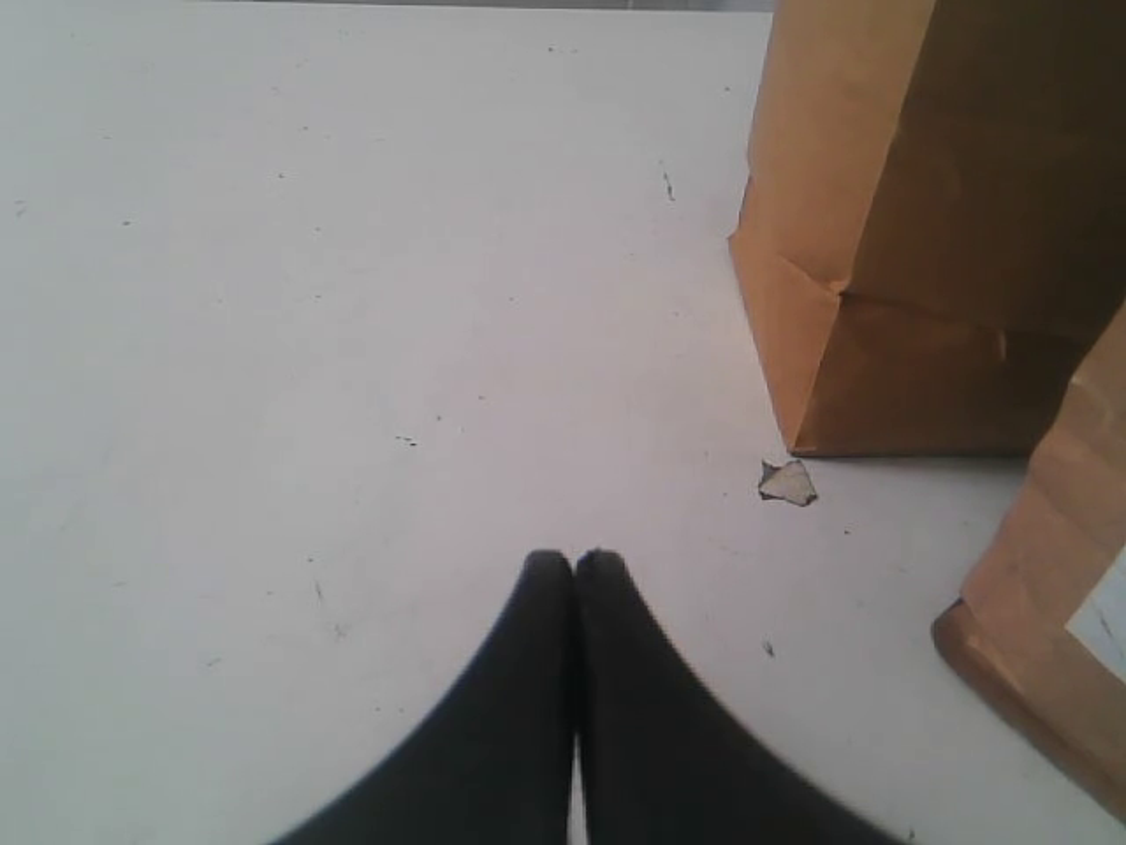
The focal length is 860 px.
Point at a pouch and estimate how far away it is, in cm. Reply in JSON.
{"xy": [1056, 583], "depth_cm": 21.8}
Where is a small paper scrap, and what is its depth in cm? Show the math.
Position in the image: (787, 484)
Edge pixels: (759, 483), (811, 483)
Size in the image = 811 − 759 = 52 px
Physical size ≈ 1.9 cm
Distance from the camera = focal length × physical size / size in the image = 860 × 1.9 / 52 = 31.4 cm
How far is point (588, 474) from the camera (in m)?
0.314
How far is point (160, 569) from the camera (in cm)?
27.9
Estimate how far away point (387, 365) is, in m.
0.357
